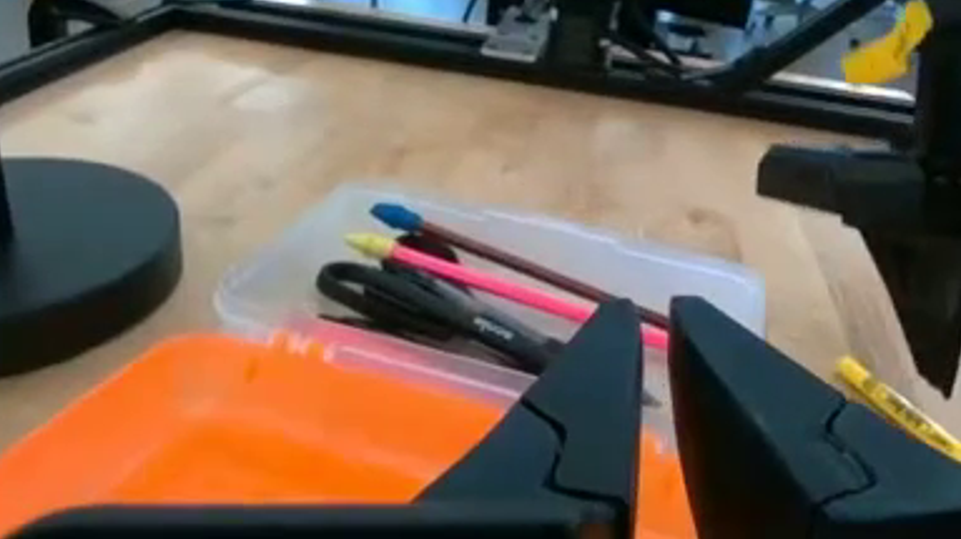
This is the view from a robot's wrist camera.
[request] How far left or right of the fingertips is the pink-red pencil at (372, 246)?
[reply] 0.11 m to the left.
[request] Quick check: fingertips to the pink-red pencil at (372, 246), along the approach axis, how far?
[reply] 0.26 m.
